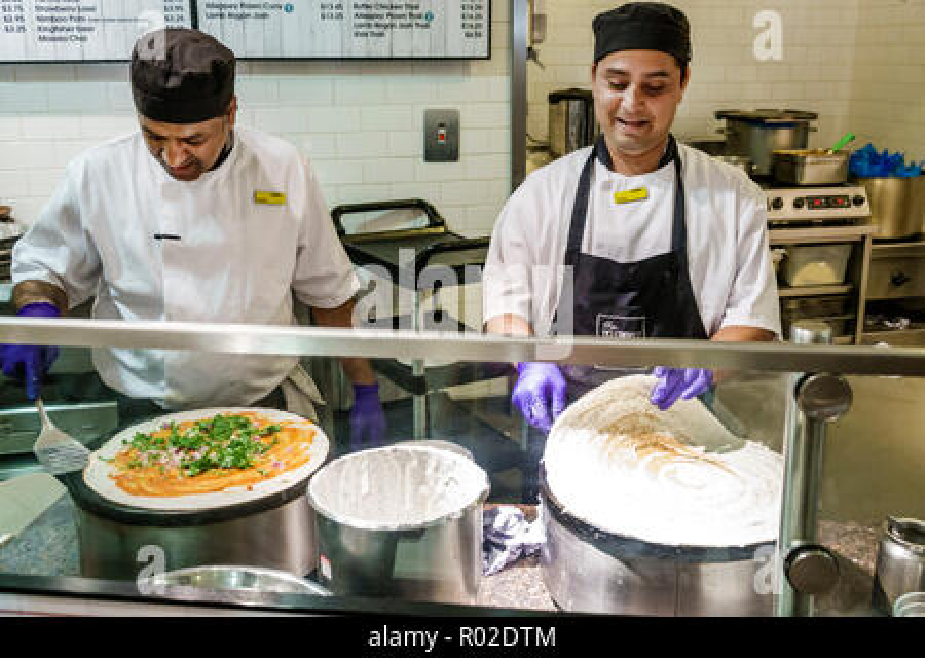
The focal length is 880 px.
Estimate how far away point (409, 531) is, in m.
1.165
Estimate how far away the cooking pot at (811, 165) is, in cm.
447.3
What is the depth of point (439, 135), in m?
3.912
